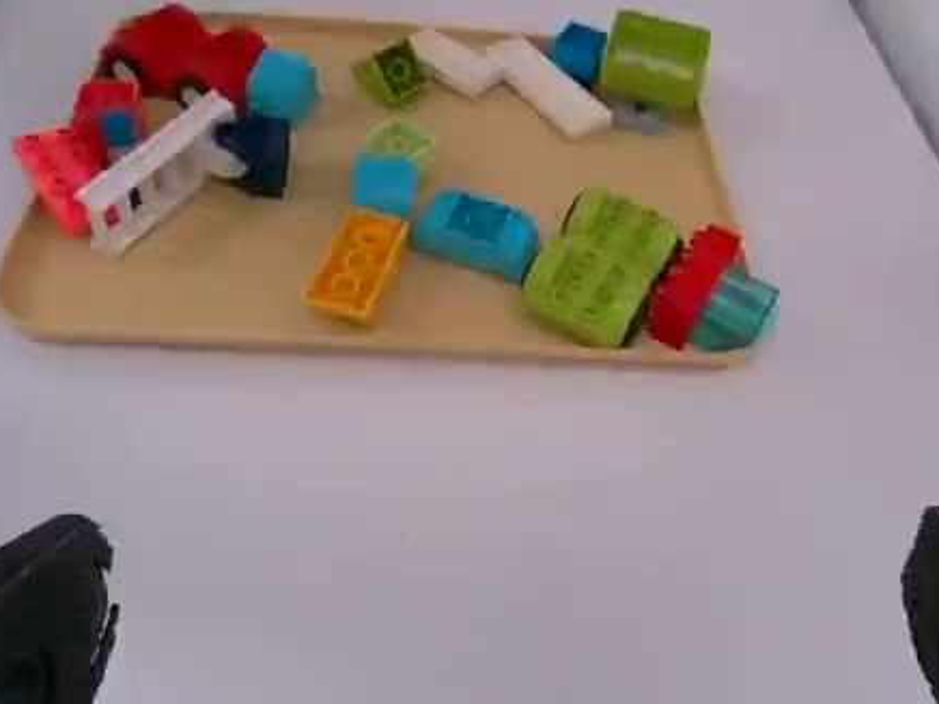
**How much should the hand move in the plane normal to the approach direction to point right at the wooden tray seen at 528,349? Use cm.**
0.9 to the right / 15.1 down

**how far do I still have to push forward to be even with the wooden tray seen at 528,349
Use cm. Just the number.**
27.9

